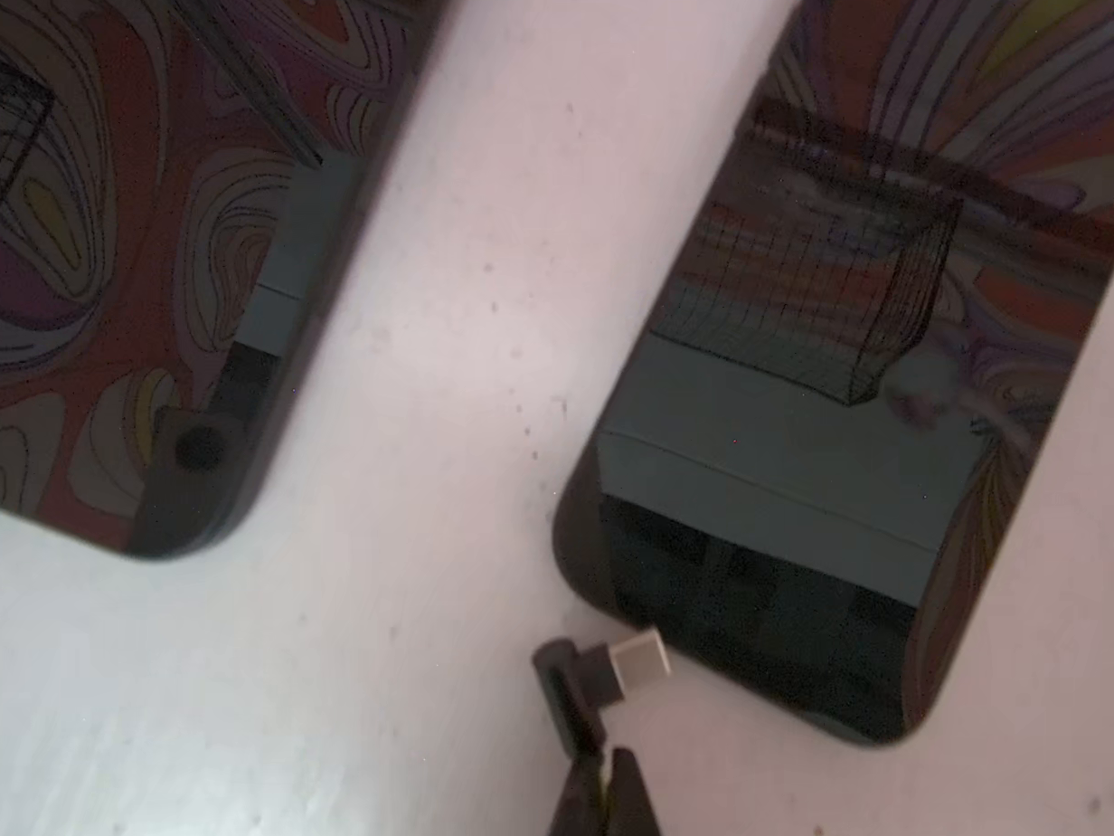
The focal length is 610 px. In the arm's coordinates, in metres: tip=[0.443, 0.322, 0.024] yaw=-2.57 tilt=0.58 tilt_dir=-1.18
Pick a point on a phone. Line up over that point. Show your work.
Phone: pixel (57, 286)
Where the gripper would land: (613, 785)
Error right in the image ≈ -0.086 m
Error up in the image ≈ 0.072 m
Image right, in the arm's axes = (cos(yaw), sin(yaw)) = (cos(-2.57), sin(-2.57)) = (-0.841, -0.541)
Image up, in the arm's axes = (-sin(yaw), cos(yaw)) = (0.541, -0.841)
Move = error right · image right + error up · image up = -0.086 · (-0.841, -0.541) + 0.072 · (0.541, -0.841) = (0.111, -0.014) m
Goal = tip + move = (0.443, 0.322) + (0.111, -0.014) = (0.554, 0.308) m
Distance to move = √(0.111² + (-0.014)²) = 0.112 m
Already lined up (within 0.02 m)? 0.112 ≥ 0.02, so no
